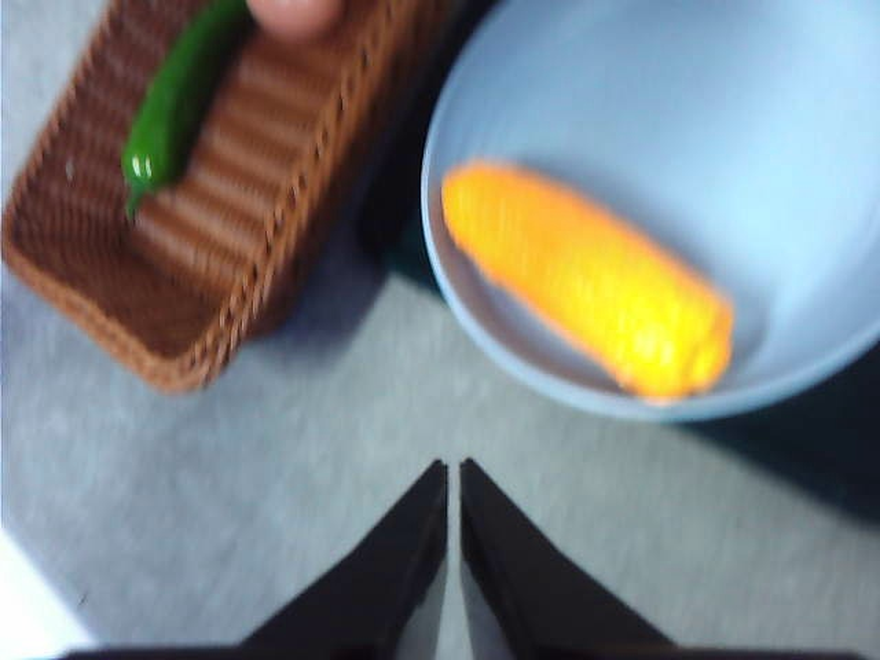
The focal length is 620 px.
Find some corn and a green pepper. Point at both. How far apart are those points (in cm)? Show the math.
Corn: pixel (590, 278), depth ≈ 22.0 cm
Green pepper: pixel (175, 106), depth ≈ 34.5 cm
Gap in the image plane ≈ 22.7 cm
Depth gap = 34.5 - 22.0 = 12.5 cm
Straight-line distance = sqrt(gap in the image plane^2 + depth gap^2) = sqrt(22.7^2 + 12.5^2) = 25.9 cm
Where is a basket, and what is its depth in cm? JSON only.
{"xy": [275, 261], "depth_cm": 26.5}
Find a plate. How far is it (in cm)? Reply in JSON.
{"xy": [770, 124], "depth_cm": 24.9}
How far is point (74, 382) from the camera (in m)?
0.385
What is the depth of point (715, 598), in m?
0.226
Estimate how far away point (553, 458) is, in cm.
26.0
